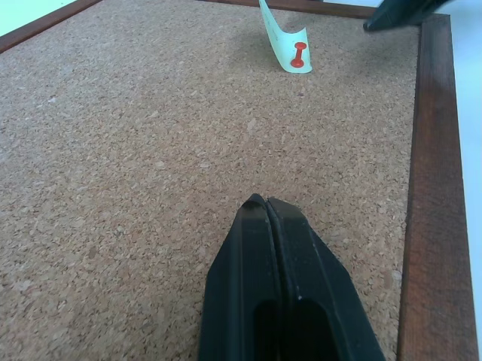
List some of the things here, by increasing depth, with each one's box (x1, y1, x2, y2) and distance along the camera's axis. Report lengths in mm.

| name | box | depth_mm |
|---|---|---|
| brown cork board | [0, 1, 418, 359] | 137 |
| red push pin | [291, 42, 307, 68] | 173 |
| light green paper note | [259, 0, 312, 73] | 181 |

